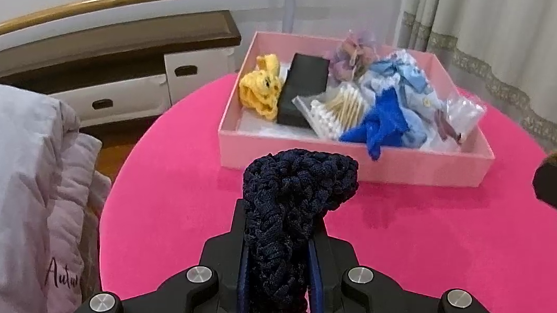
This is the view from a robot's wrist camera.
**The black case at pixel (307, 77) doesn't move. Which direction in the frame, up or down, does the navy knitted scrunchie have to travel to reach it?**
Up.

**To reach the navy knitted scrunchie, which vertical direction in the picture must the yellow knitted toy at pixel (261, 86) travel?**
Down.

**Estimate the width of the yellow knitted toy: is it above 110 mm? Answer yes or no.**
No.

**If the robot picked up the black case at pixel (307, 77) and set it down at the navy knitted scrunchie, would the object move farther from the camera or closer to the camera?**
Closer.

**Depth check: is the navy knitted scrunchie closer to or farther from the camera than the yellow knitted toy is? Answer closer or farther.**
Closer.

